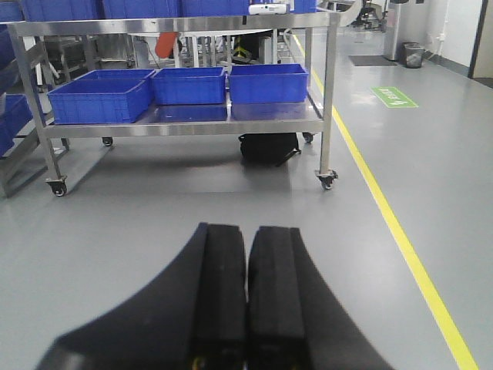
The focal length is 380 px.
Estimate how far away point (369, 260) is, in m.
1.505
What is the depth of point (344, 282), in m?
1.397
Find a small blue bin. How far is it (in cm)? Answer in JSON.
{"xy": [89, 100], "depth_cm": 190.8}
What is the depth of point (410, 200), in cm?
191.9
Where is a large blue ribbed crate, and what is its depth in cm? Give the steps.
Position in the image: (263, 82)
Edges: (230, 84), (307, 82)
Size in pixels = √((307 − 230)² + (84 − 82)²) = 77 px
True size ≈ 43.9 cm
Depth = focal length × true size ÷ size in pixels = 380 × 43.9 ÷ 77 = 216.6 cm
